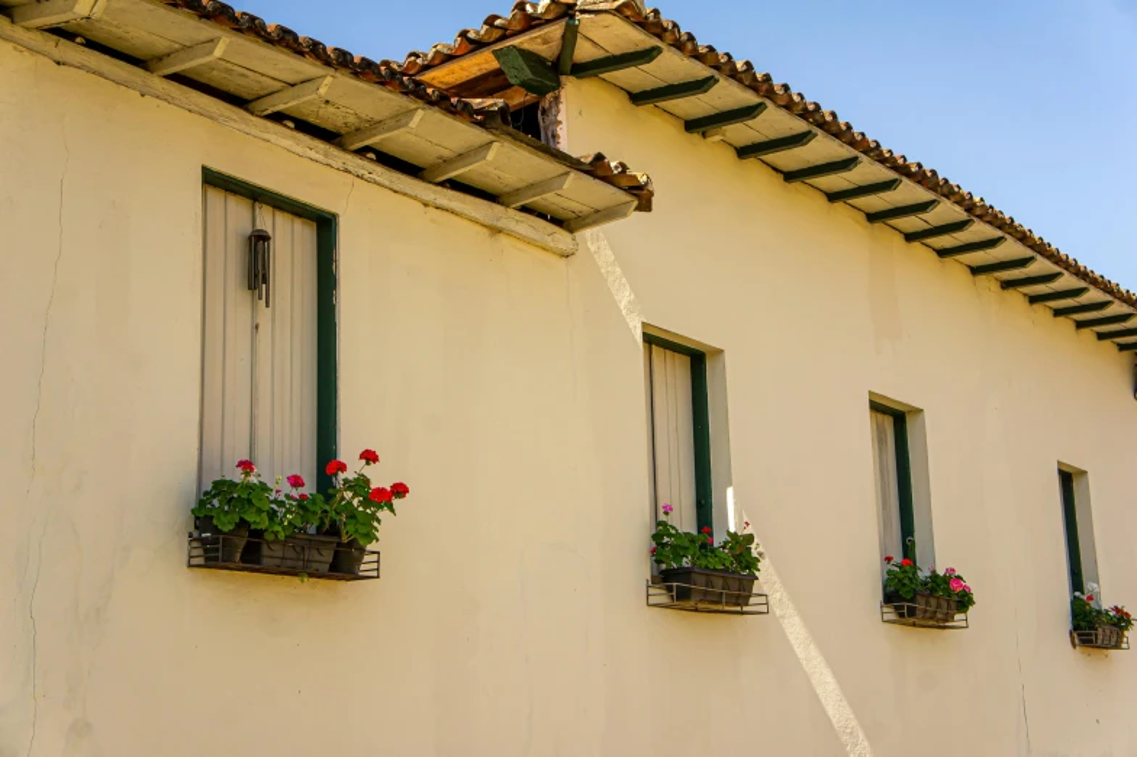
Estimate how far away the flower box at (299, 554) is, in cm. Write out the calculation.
Edges: (260, 550), (333, 554)
Physical span ≈ 31.7 cm
Apparent span = √((333 - 260)² + (554 - 550)²) = 73 px
Focal length ≈ 1550 px
Distance from the camera = focal length × physical span / apparent span = 1550 × 31.7 / 73 = 673.1 cm
